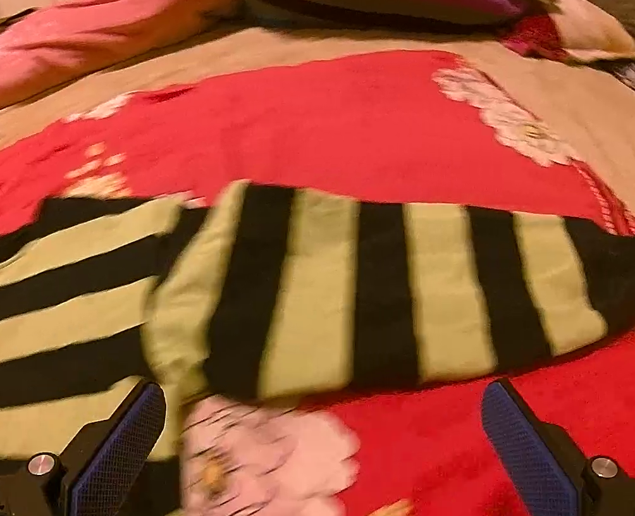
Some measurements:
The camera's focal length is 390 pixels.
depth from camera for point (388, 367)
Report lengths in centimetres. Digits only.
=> 20.3
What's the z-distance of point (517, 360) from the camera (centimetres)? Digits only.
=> 20.1
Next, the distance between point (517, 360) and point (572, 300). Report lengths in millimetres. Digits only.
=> 68
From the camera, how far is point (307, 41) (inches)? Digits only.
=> 23.8
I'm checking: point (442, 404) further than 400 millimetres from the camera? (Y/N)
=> N
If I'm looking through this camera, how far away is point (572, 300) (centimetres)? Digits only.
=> 22.2
